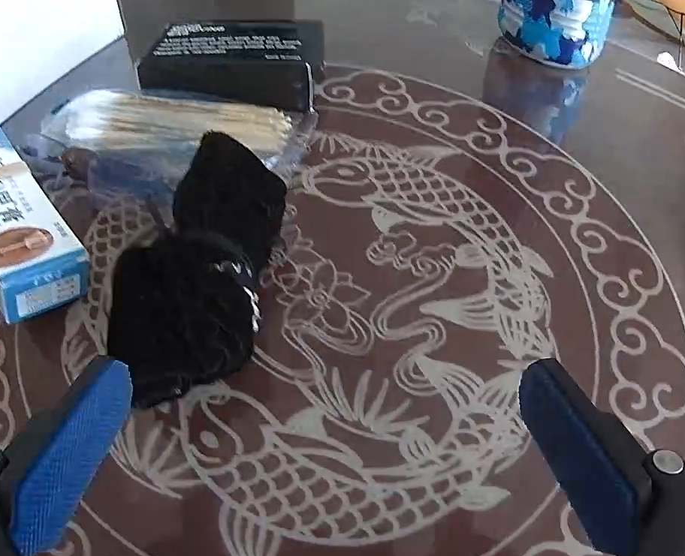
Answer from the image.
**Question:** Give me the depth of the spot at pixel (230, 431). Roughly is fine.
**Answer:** 153 millimeters.

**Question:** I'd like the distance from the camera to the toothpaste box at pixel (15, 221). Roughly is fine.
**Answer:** 160 millimeters.

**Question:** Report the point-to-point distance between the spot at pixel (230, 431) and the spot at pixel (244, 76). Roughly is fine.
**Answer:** 184 millimeters.

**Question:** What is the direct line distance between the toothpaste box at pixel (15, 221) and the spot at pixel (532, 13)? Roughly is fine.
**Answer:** 343 millimeters.

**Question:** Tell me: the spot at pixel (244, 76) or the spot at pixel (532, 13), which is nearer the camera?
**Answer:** The spot at pixel (244, 76).

